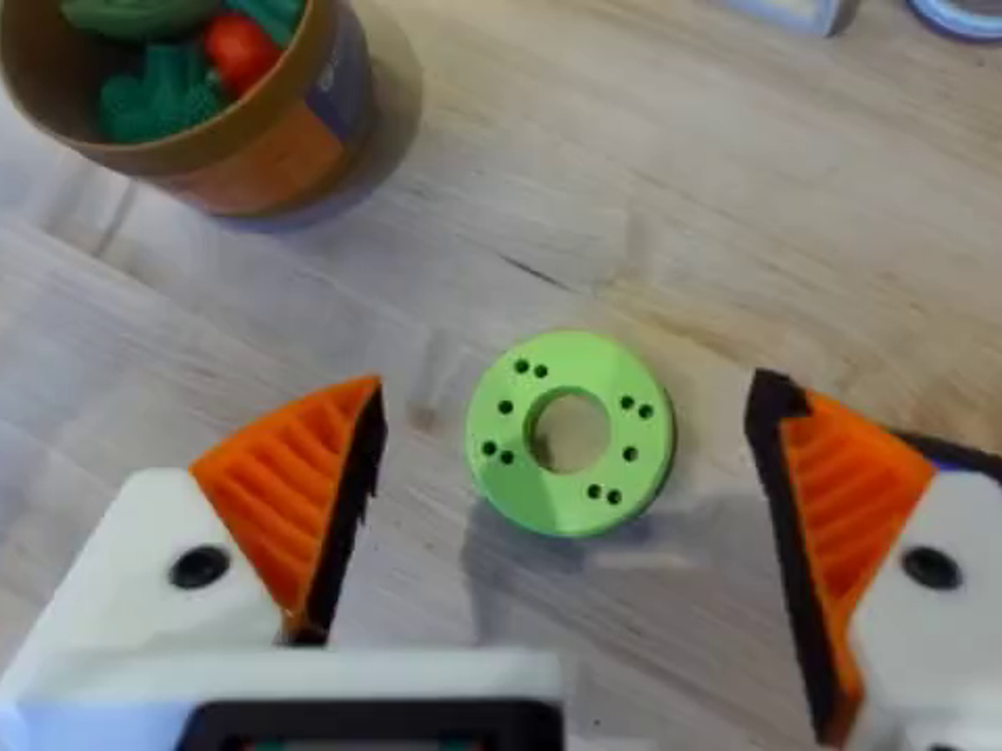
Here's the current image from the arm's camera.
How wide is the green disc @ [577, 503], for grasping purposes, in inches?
3.5 inches.
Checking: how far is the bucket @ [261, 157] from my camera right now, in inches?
12.6 inches.
